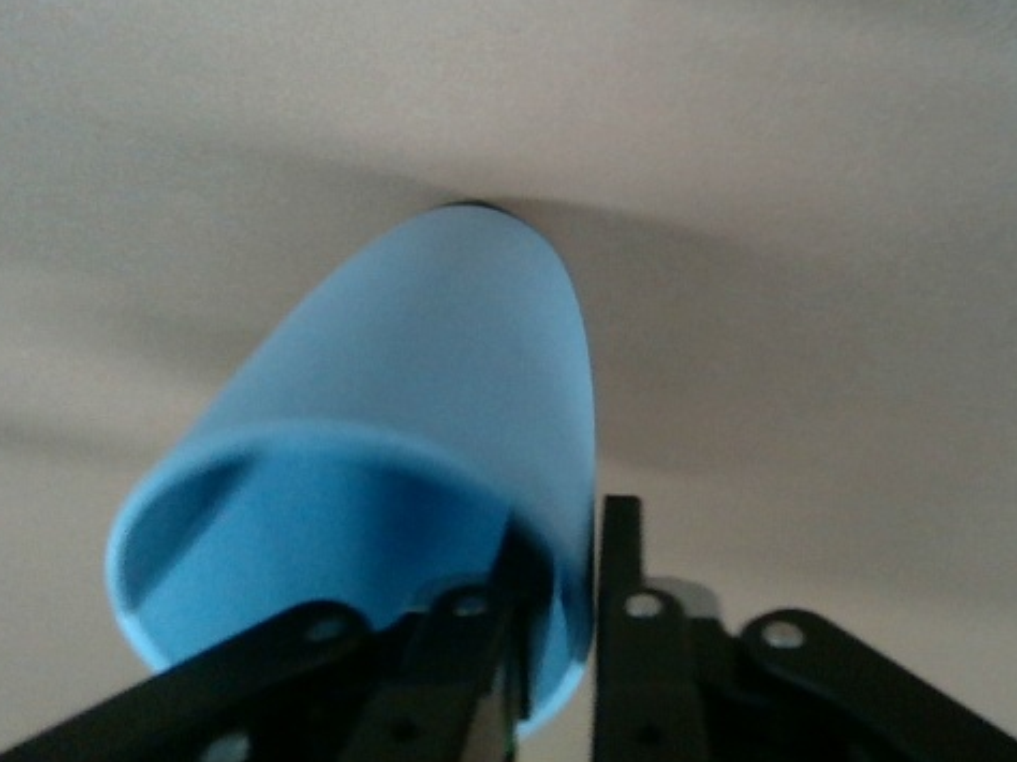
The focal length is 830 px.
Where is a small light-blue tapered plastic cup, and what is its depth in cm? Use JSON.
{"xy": [410, 415], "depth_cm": 12.5}
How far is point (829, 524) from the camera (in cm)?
25.8
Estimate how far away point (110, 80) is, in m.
0.20
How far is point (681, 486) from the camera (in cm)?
25.2
